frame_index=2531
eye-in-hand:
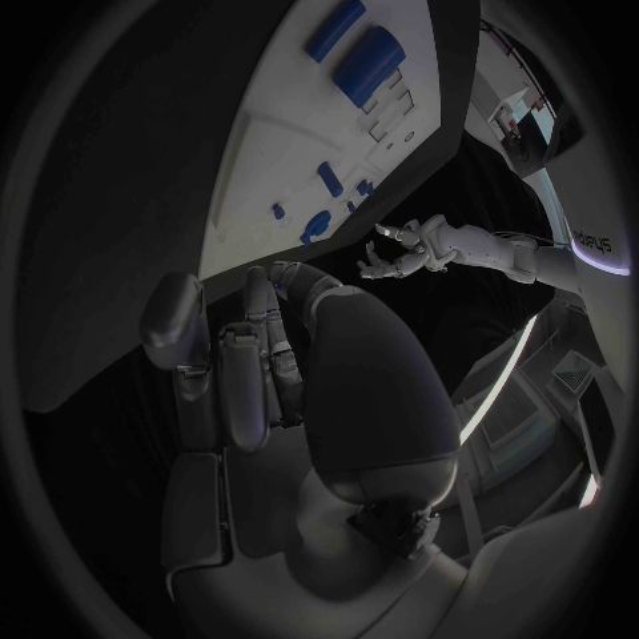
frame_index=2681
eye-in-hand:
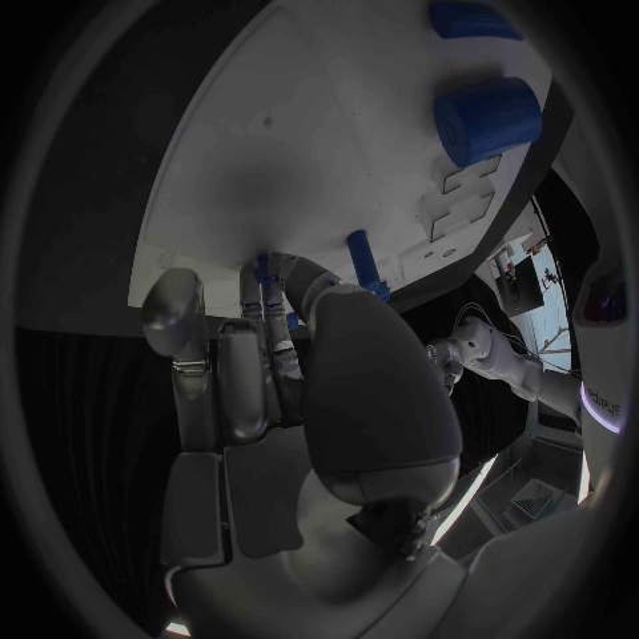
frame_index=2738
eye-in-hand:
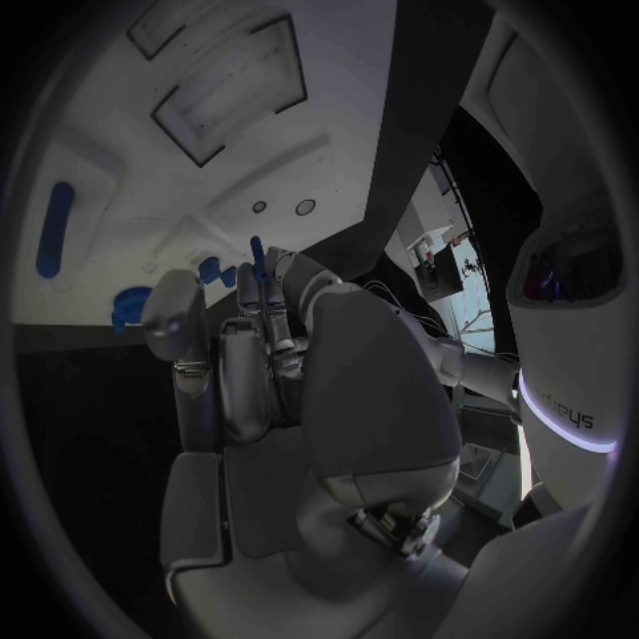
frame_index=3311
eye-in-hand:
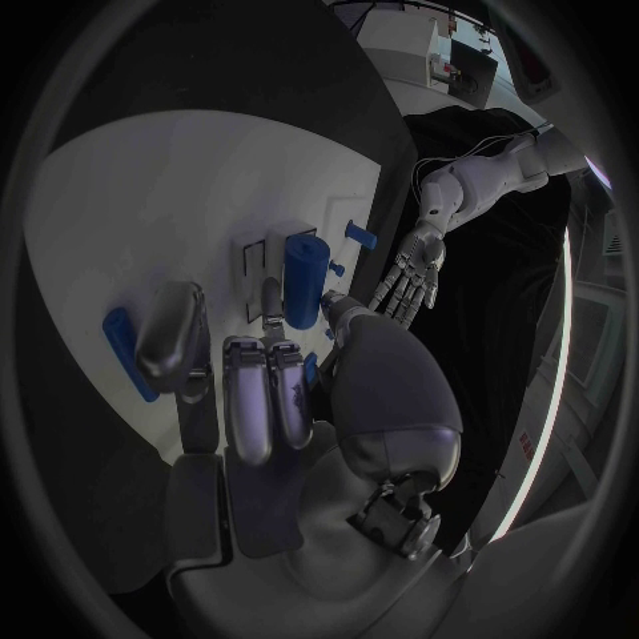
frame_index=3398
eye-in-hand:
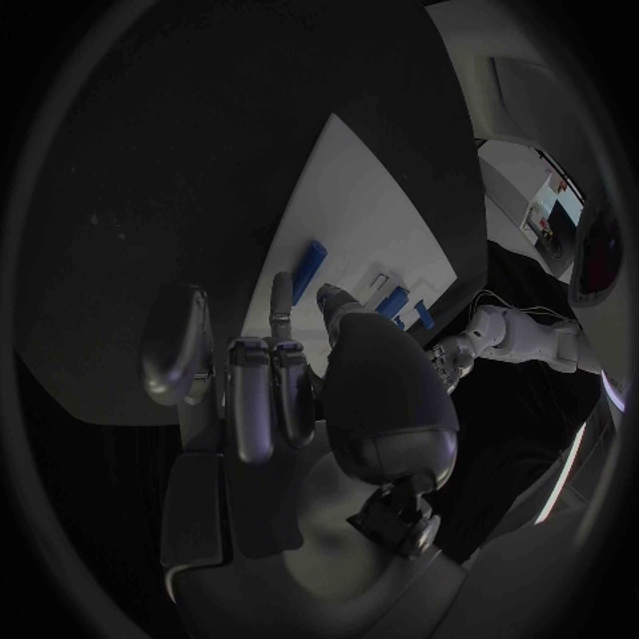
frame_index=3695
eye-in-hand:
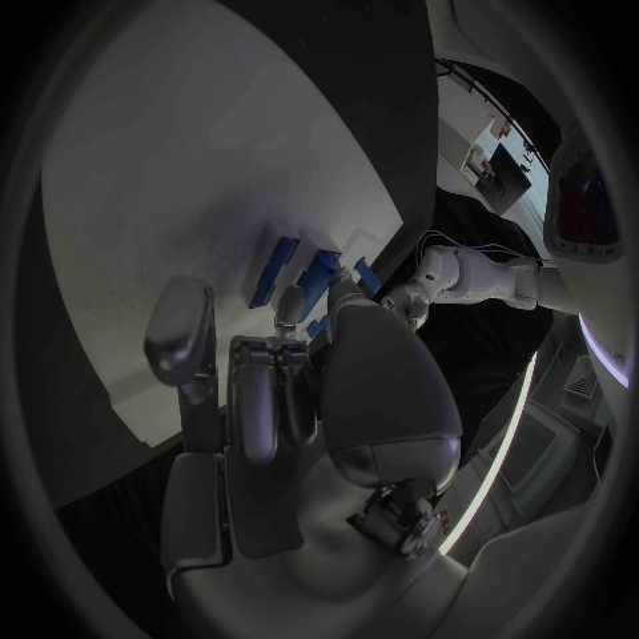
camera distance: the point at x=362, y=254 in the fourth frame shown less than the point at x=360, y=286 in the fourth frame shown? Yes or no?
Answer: Yes.
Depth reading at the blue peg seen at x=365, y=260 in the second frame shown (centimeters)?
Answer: That's 12 centimetres.
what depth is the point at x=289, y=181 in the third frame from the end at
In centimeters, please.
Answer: Its depth is about 13 centimetres.
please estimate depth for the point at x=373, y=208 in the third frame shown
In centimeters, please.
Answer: It's 25 centimetres away.
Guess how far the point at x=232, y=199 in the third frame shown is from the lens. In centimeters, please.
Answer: Roughly 13 centimetres.
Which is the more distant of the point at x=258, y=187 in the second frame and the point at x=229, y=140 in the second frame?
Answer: The point at x=258, y=187 in the second frame, it's more distant.
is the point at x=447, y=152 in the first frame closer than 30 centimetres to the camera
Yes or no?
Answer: No.
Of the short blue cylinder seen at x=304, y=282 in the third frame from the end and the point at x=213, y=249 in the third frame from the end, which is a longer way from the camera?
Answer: The short blue cylinder seen at x=304, y=282 in the third frame from the end sits farther back.
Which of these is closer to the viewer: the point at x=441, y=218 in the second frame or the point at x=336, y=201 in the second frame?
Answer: Should be the point at x=336, y=201 in the second frame.
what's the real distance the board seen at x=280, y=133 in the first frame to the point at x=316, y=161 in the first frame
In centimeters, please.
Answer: Estimated: 7 centimetres.
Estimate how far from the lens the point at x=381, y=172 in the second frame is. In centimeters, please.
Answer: Approximately 10 centimetres.
